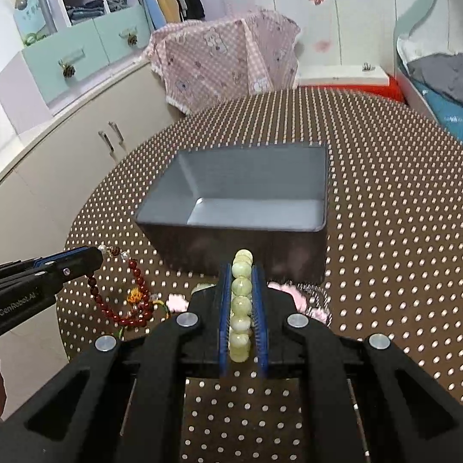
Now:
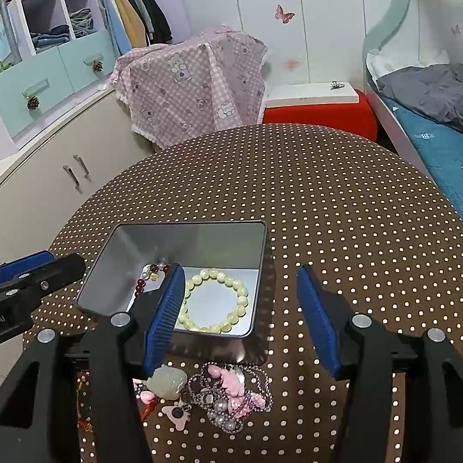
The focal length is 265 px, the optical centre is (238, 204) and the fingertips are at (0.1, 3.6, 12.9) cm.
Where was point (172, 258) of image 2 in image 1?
[228, 192]
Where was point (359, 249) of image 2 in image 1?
[406, 207]
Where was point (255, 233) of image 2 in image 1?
[315, 159]
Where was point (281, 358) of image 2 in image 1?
[338, 279]
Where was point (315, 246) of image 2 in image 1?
[367, 199]
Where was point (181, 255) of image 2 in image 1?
[238, 187]
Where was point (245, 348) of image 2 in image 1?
[308, 262]
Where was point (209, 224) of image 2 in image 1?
[267, 151]
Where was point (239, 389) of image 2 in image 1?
[301, 304]
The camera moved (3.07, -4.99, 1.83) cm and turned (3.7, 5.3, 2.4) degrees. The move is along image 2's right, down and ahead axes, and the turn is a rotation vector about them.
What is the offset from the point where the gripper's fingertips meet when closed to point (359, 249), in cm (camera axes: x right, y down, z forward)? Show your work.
Same point in image 1: (406, 207)
Lens distortion: too large to triangulate
Depth by eye ≈ 23.5 cm
Right of the camera ≈ 11.7 cm
Down from the camera ≈ 4.3 cm
Offset = (right, down, depth) − fingertips = (11.7, 4.3, 23.5) − (0.1, 3.6, 12.9) = (11.6, 0.7, 10.6) cm
Would closing now pinch that exact spot? no
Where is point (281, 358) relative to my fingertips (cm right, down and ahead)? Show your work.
Same point in image 1: (338, 279)
Lens distortion: too large to triangulate
Depth by eye ≈ 17.6 cm
Right of the camera ≈ 3.3 cm
Down from the camera ≈ 11.8 cm
Offset = (right, down, depth) − fingertips = (3.3, 11.8, 17.6) − (0.1, 3.6, 12.9) = (3.2, 8.2, 4.7) cm
Would closing now pinch that exact spot? no
